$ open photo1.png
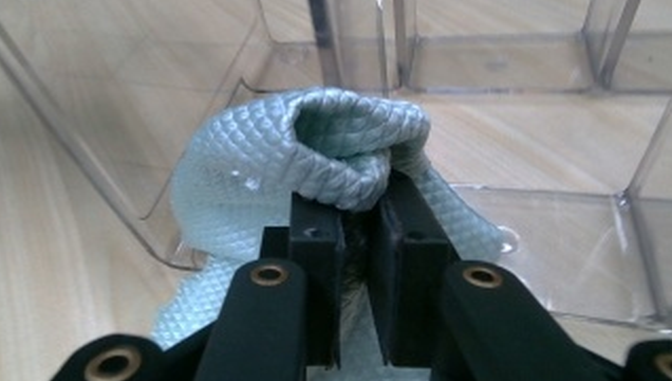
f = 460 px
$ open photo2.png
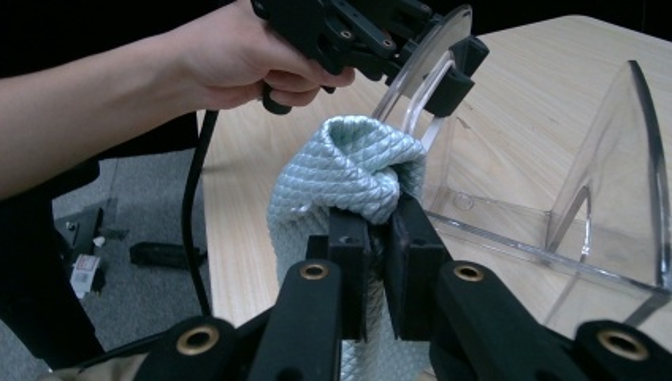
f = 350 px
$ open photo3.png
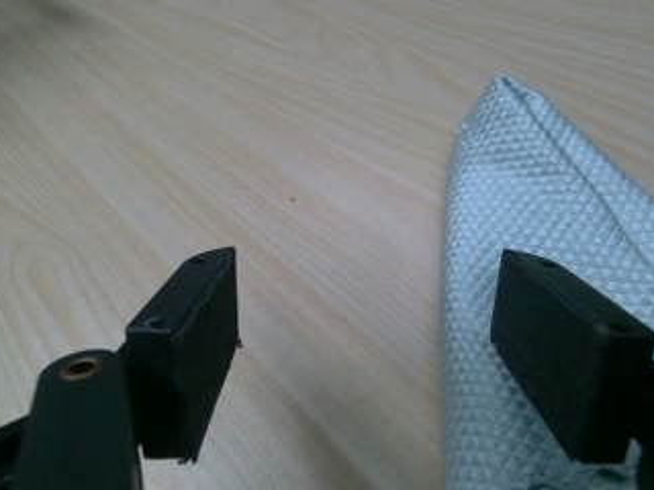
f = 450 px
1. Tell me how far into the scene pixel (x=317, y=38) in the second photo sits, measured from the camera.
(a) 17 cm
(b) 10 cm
a
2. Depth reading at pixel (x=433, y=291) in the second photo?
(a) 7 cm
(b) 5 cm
a
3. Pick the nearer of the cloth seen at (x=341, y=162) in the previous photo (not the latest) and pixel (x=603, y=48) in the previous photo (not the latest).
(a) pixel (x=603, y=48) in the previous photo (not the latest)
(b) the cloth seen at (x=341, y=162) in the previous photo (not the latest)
b
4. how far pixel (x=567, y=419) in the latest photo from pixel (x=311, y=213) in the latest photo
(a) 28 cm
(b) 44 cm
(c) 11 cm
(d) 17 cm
c
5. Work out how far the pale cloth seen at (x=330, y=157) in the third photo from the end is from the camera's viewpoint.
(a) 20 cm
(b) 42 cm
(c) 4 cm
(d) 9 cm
d
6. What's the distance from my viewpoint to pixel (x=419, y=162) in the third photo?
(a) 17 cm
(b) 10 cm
a
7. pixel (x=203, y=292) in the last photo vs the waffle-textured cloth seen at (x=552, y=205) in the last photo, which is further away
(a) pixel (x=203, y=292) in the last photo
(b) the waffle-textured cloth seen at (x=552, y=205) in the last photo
b
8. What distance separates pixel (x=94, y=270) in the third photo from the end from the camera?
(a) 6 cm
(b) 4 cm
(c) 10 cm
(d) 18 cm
d
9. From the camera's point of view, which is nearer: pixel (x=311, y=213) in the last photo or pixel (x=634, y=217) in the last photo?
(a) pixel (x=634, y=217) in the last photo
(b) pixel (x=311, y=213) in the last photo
a
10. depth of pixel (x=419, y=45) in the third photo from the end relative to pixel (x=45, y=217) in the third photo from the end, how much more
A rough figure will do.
4 cm
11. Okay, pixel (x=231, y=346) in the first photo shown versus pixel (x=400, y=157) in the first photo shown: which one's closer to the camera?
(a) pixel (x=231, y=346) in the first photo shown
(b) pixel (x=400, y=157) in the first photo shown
a
